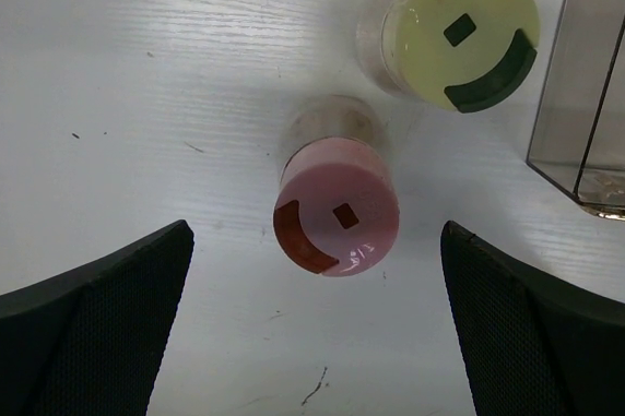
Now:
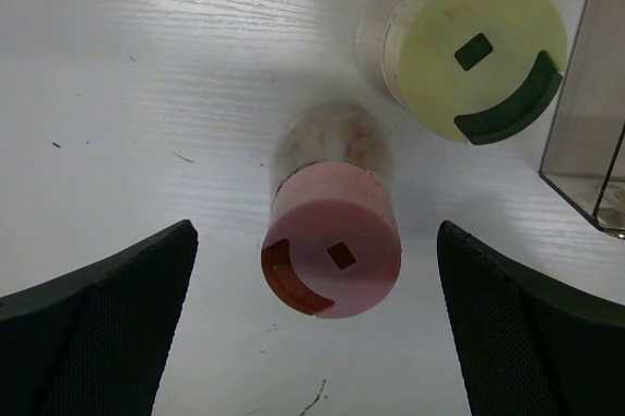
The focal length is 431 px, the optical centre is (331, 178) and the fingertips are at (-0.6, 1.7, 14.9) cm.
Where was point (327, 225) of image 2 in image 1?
[333, 187]
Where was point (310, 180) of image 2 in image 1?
[317, 151]
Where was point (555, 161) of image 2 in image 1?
[540, 150]
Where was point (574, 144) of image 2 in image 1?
[556, 134]
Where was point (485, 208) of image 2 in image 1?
[480, 196]
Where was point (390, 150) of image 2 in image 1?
[388, 137]
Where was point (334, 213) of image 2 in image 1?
[339, 175]
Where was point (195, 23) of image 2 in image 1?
[208, 22]
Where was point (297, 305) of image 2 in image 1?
[306, 264]
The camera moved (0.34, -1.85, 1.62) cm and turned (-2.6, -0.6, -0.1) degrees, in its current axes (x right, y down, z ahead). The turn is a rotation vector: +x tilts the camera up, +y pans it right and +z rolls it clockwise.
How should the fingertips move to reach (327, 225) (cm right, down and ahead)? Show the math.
Same point in image 1: (333, 187)
Lens distortion: small
Corrected for the turn = (333, 187) rotated by (2.6, 0.6, 0.1) degrees = (338, 167)
Parallax in y = 167 − 225 = -58 px
Pixels from centre = 167 − 178 = -11 px
Depth = (focal length × move down − pixels from centre × move ahead) / parallax = (431 × (-1.85) − (-11) × 1.62) / (-58) = (-797.35 − (-17.82)) / (-58) = -779.53 / (-58) = 13.4 cm
Right of the camera = (x − centre x) × depth / focal length = (327 − 331) × 13.4 / 431 = -0.1 cm
Down from the camera = (y − centre y) × depth / focal length = (225 − 178) × 13.4 / 431 = 1.5 cm
From the fingertips = (right, down, depth) − fingertips = (-0.1, 1.5, 13.4) − (-0.6, 1.7, 14.9) = (0.5, -0.2, -1.5) cm
Would the fingertips close on that exact spot? maybe
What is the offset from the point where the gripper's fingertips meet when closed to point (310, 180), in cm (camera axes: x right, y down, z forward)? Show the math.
Same point in image 1: (317, 151)
Lens distortion: small
Corrected for the turn = (317, 151) rotated by (2.6, 0.6, 0.1) degrees = (322, 131)
Parallax in y = 131 − 180 = -49 px
Pixels from centre = 131 − 178 = -47 px
Depth = (focal length × move down − pixels from centre × move ahead) / parallax = (431 × (-1.85) − (-47) × 1.62) / (-49) = (-797.35 − (-76.14)) / (-49) = -721.21 / (-49) = 14.7 cm
Right of the camera = (x − centre x) × depth / focal length = (310 − 331) × 14.7 / 431 = -0.7 cm
Down from the camera = (y − centre y) × depth / focal length = (180 − 178) × 14.7 / 431 = 0.1 cm
From the fingertips = (right, down, depth) − fingertips = (-0.7, 0.1, 14.7) − (-0.6, 1.7, 14.9) = (-0.1, -1.6, -0.2) cm
Would the fingertips close on that exact spot? maybe
